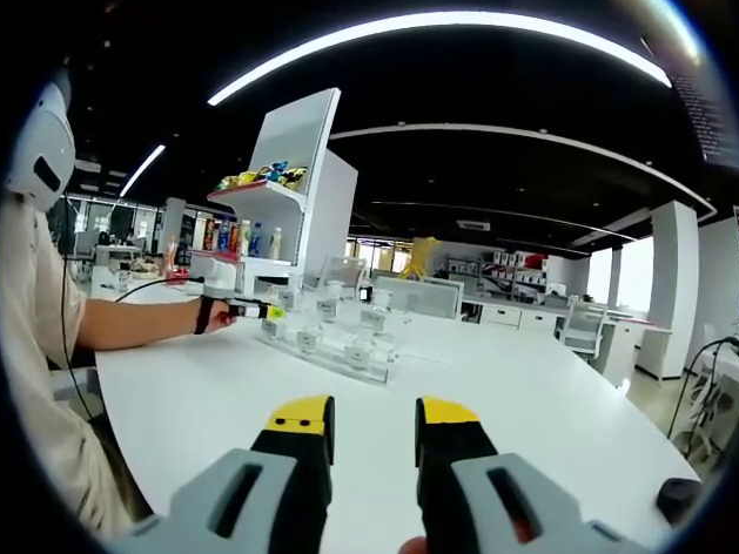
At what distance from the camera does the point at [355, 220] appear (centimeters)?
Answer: 557.6 centimeters
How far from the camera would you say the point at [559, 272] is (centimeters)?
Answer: 438.3 centimeters
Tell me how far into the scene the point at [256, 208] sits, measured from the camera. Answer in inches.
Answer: 53.8 inches
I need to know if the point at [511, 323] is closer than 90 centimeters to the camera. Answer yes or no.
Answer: no
